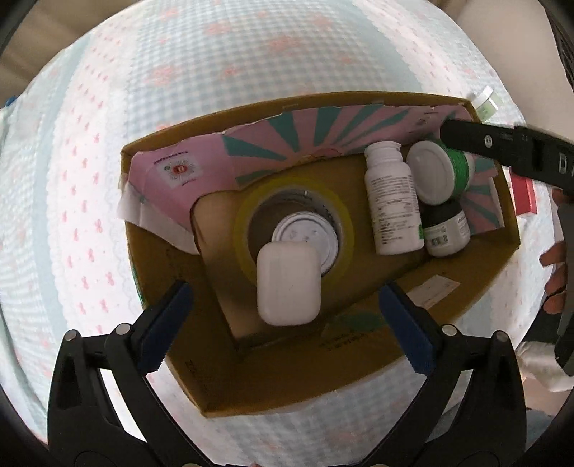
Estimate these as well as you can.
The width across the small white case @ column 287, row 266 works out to 4.2cm.
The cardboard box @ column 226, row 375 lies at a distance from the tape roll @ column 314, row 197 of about 14.6cm.
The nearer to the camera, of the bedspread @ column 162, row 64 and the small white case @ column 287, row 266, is the small white case.
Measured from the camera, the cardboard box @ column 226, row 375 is 12.3cm away.
